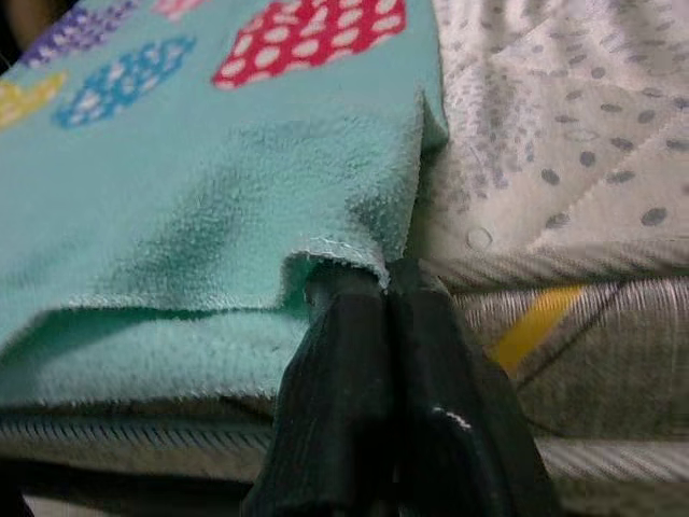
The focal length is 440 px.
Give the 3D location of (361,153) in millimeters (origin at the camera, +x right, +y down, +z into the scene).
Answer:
(5, -32, 139)

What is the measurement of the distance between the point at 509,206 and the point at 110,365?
13.3 centimetres

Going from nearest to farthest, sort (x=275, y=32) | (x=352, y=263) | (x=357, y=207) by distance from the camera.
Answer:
1. (x=352, y=263)
2. (x=357, y=207)
3. (x=275, y=32)

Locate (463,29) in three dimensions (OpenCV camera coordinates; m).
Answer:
(0.067, -0.130, 0.251)

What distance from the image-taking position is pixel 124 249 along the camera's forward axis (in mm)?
115

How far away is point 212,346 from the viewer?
104mm

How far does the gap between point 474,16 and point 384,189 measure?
188 mm

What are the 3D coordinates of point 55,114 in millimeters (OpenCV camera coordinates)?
(-253, -121, 377)

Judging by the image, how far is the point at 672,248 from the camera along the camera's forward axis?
123mm

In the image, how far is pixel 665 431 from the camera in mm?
138

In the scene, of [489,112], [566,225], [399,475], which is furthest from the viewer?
[489,112]

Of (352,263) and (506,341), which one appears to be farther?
(506,341)

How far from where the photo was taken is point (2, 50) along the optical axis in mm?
878

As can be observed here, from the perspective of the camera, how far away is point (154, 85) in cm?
34.1

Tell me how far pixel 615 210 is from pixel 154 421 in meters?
0.20

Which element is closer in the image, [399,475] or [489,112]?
[399,475]

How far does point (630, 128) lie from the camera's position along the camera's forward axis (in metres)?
0.16

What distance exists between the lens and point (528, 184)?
0.16 m

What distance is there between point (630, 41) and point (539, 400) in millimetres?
167

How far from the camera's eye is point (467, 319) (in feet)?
0.44

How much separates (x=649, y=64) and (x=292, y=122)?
0.15 m

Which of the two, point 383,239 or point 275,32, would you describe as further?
point 275,32

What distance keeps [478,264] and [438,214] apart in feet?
0.09
